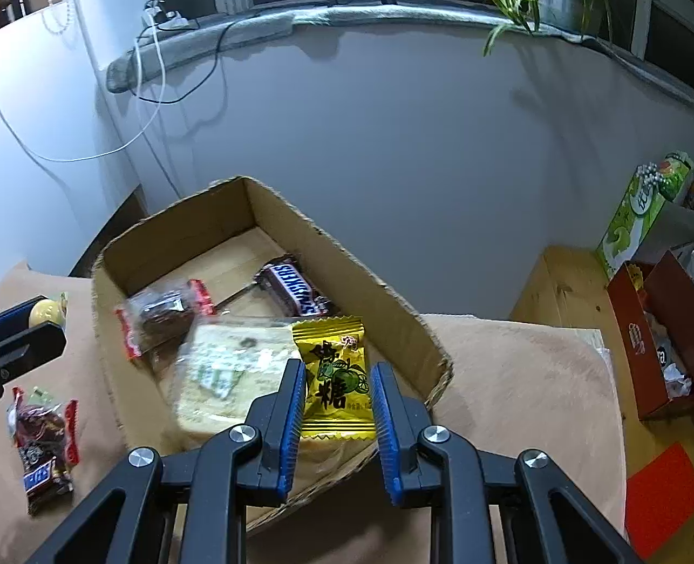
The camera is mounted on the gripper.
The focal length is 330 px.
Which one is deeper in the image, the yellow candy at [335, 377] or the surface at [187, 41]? surface at [187, 41]
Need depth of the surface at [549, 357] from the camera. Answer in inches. 8.6
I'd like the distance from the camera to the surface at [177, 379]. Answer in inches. 7.5
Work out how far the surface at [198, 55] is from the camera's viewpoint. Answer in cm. 44.0
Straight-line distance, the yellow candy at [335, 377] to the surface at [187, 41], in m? 0.610
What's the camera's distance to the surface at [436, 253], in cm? 71.8
